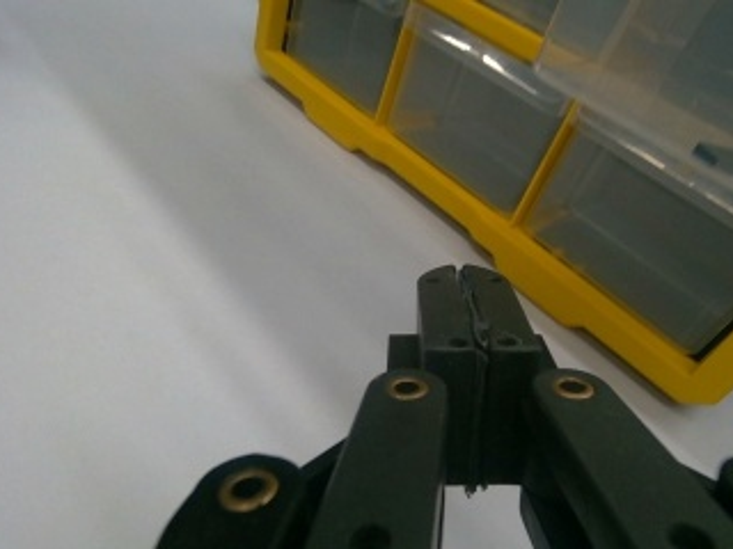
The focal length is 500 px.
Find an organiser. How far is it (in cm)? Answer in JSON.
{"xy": [479, 113], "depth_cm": 28.4}
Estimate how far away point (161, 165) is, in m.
0.268
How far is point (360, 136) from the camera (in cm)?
33.5
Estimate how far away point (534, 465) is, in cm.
7.7
